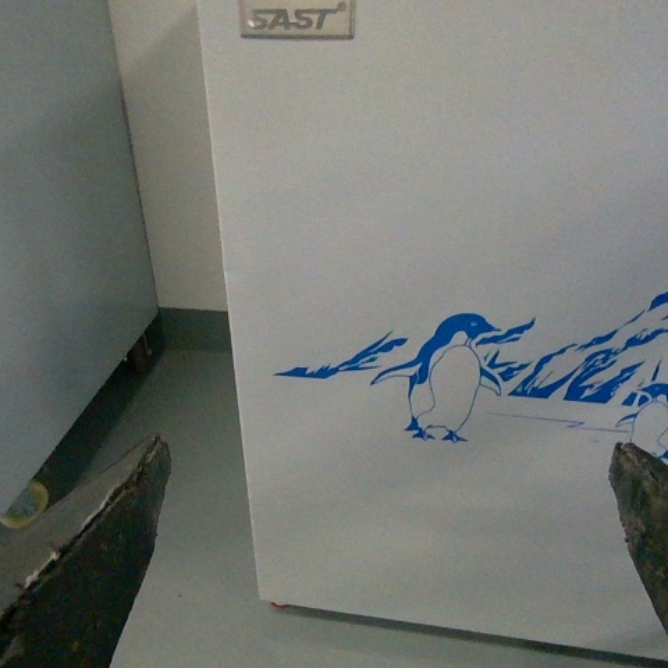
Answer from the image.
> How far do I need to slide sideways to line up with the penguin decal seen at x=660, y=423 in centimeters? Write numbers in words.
Twenty-four centimetres right.
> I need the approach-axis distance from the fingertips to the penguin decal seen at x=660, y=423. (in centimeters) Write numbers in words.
Twenty-six centimetres.
